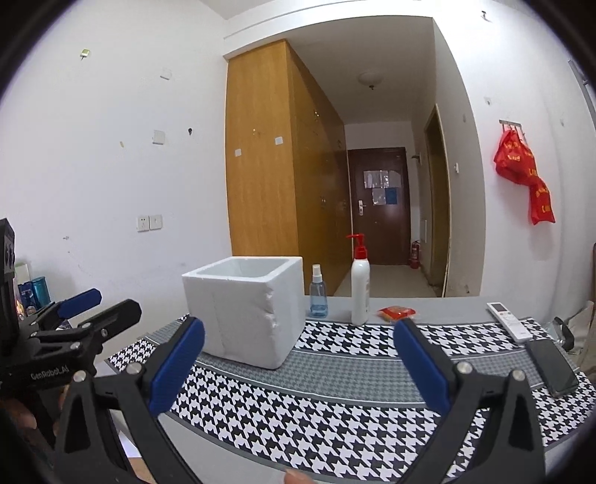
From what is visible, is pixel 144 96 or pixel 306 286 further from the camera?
pixel 306 286

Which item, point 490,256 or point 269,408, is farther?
point 490,256

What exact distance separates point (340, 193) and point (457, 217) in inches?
69.50

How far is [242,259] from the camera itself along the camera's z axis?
19.95 inches

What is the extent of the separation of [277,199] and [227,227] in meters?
0.49

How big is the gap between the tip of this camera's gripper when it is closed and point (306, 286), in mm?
1672

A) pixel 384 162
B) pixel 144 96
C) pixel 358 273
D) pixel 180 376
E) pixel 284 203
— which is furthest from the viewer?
pixel 384 162

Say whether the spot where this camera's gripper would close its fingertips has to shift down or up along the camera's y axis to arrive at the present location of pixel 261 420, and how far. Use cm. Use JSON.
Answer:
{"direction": "down", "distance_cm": 18.2}

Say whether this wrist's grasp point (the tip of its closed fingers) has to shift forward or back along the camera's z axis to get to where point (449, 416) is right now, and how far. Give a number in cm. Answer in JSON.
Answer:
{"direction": "back", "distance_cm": 8.5}

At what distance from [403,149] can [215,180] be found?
127.55 inches

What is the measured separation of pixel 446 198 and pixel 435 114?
1.04 meters

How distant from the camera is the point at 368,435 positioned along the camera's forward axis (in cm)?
19.6

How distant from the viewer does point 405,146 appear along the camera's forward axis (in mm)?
3317

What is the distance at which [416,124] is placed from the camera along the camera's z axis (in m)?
2.78

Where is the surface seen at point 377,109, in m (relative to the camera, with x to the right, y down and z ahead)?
(1.227, -2.243, 2.887)

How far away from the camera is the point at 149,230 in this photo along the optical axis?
3.586ft

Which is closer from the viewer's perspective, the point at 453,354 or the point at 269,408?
the point at 269,408

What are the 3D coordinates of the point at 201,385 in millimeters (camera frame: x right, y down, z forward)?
(-157, 214, 300)

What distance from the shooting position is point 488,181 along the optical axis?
962mm

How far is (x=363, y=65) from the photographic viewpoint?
1.74m

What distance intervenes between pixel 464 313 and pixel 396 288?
2.39 metres

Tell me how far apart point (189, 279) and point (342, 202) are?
3134 millimetres

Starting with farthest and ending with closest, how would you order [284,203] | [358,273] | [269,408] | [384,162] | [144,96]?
[384,162], [284,203], [144,96], [358,273], [269,408]

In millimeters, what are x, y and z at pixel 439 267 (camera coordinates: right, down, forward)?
(1792, 176, 2494)

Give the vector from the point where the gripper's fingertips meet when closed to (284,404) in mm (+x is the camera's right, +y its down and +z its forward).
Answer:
(-20, 174, 139)

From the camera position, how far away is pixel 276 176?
1.57 meters

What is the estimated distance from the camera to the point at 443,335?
0.38 m
